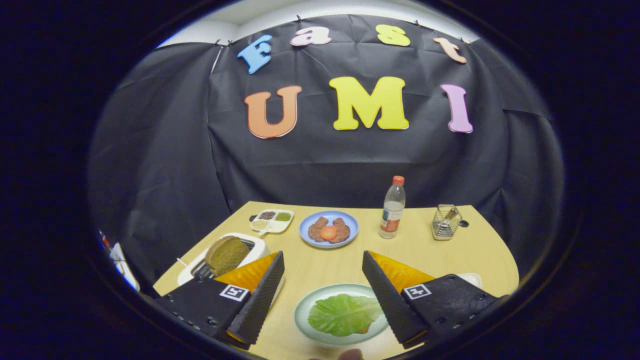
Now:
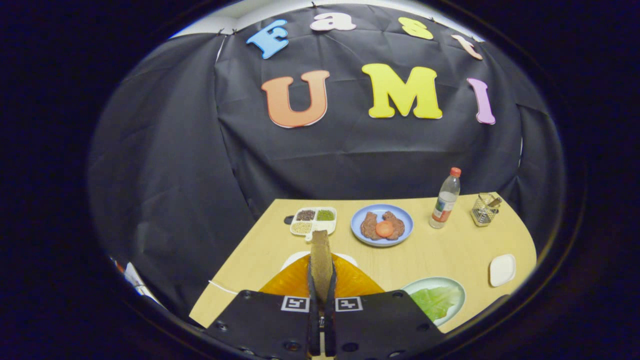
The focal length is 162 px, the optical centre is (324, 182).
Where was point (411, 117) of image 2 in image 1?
[376, 129]
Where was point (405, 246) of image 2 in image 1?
[345, 250]
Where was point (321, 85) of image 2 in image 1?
[293, 100]
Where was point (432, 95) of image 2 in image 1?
[399, 106]
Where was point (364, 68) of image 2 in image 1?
[331, 82]
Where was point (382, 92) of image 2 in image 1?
[347, 105]
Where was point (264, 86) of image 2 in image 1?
[246, 99]
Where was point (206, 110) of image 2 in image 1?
[198, 119]
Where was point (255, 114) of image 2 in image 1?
[238, 124]
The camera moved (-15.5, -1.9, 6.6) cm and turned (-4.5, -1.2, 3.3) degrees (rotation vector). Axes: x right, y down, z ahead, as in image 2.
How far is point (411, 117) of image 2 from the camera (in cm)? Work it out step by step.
Same point in image 1: (376, 129)
Lens distortion: too large to triangulate
Depth ≈ 59.4 cm
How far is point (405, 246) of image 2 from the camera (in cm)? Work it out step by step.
Same point in image 1: (345, 250)
Lens distortion: too large to triangulate
Depth ≈ 40.0 cm
